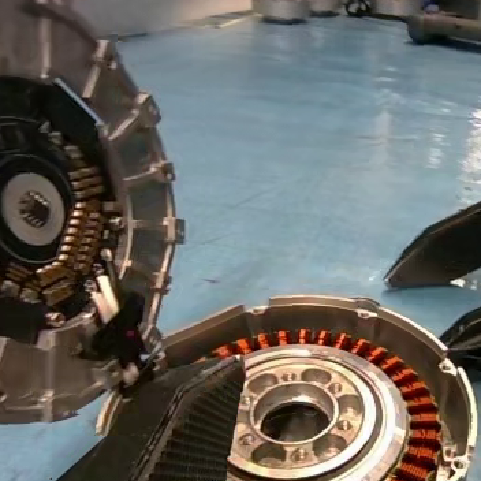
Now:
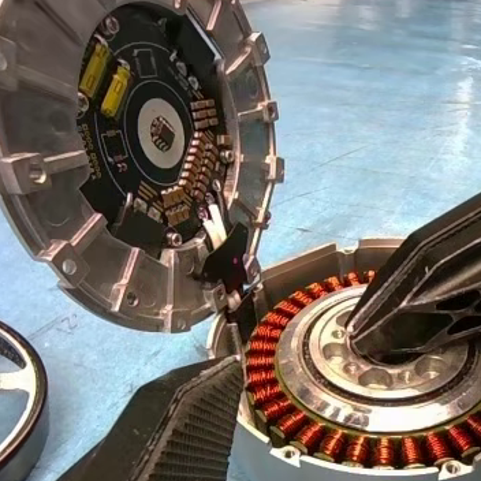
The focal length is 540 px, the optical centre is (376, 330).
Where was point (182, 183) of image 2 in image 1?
[62, 258]
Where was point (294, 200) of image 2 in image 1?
[201, 247]
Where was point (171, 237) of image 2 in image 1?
[51, 316]
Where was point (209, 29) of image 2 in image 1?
[86, 96]
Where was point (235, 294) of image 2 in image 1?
[132, 367]
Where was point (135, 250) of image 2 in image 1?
[3, 340]
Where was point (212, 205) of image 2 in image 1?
[101, 276]
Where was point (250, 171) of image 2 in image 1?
[145, 235]
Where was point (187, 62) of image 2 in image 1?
[63, 131]
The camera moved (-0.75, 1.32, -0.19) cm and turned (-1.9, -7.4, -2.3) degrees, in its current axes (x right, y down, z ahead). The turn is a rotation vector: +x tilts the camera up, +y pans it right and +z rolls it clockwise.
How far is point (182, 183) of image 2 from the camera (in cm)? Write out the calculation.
Match in image 1: (62, 258)
Lens distortion: small
Without the rotation = (62, 258) rotated by (1.9, 7.4, 2.3) degrees = (151, 234)
Shift in y = 234 - 183 = 51 px
Pixels from centre = 234 - 330 = -96 px
Depth = (focal length * move down - pixels from centre * move ahead) / shift = (540 * 1.32 - (-96) * (-0.19)) / 51 = (712.8 - 18.24) / 51 = 694.56 / 51 = 13.6 cm
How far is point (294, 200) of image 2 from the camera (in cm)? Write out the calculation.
Match in image 1: (201, 247)
Lens distortion: small
Without the rotation = (201, 247) rotated by (1.9, 7.4, 2.3) degrees = (278, 226)
Shift in y = 226 - 200 = 26 px
Pixels from centre = 226 - 330 = -104 px
Depth = (focal length * move down - pixels from centre * move ahead) / shift = (540 * 1.32 - (-104) * (-0.19)) / 26 = (712.8 - 19.76) / 26 = 693.04 / 26 = 26.7 cm
